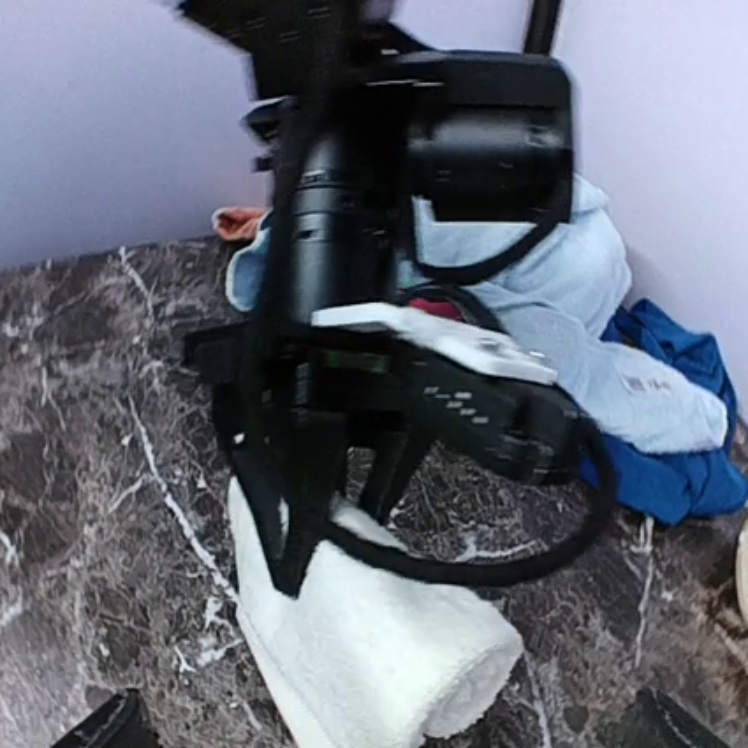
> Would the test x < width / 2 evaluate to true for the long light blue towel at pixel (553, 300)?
no
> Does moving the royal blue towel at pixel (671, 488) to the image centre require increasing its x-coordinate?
no
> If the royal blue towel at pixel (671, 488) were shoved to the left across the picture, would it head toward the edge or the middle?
the middle
